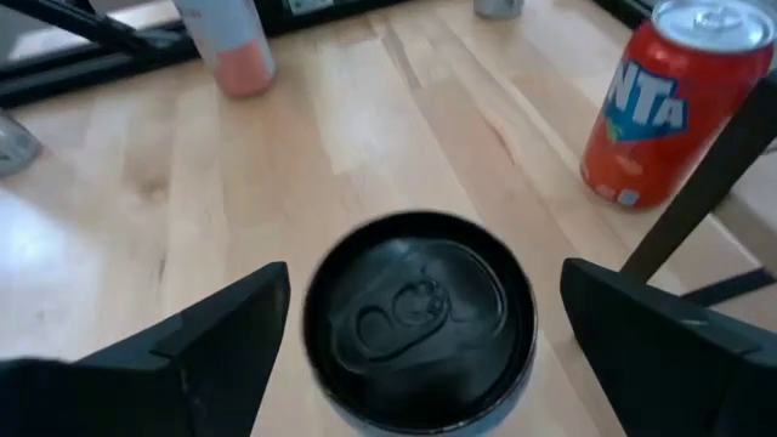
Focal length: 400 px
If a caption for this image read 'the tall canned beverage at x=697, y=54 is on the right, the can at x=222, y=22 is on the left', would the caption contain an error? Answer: no
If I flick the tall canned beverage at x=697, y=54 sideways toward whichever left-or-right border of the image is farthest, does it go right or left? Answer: left
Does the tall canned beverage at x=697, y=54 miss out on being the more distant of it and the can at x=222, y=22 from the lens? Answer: yes
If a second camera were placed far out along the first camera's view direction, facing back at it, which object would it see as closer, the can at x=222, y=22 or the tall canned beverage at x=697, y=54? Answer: the can
